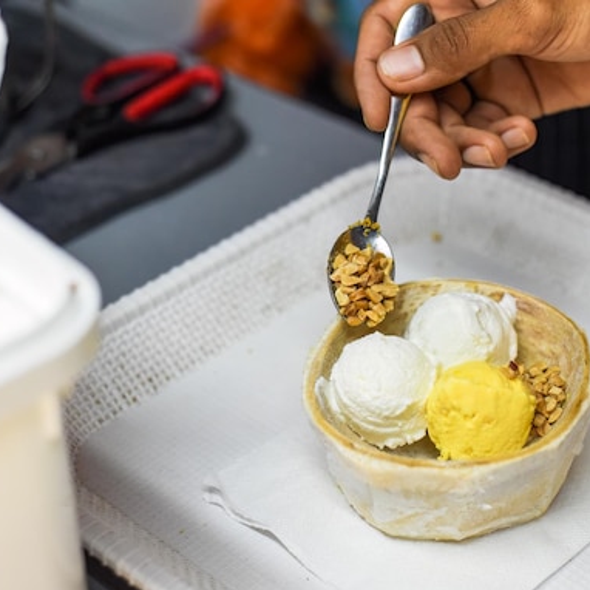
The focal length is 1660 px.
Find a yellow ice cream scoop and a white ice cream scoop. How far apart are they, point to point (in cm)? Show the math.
Yellow ice cream scoop: at (479, 411), depth ≈ 64.7 cm
White ice cream scoop: at (380, 389), depth ≈ 65.6 cm
Offset in the image plane ≈ 4.0 cm
Depth offset = 65.6 − 64.7 = 0.9 cm
Distance = √(offset in the image plane² + depth offset²) = √(4.0² + 0.9²) = 4.1 cm
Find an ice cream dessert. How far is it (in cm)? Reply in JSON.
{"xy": [459, 416], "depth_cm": 65.1}
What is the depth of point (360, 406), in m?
0.66
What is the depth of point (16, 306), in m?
0.55
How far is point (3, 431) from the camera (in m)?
0.53
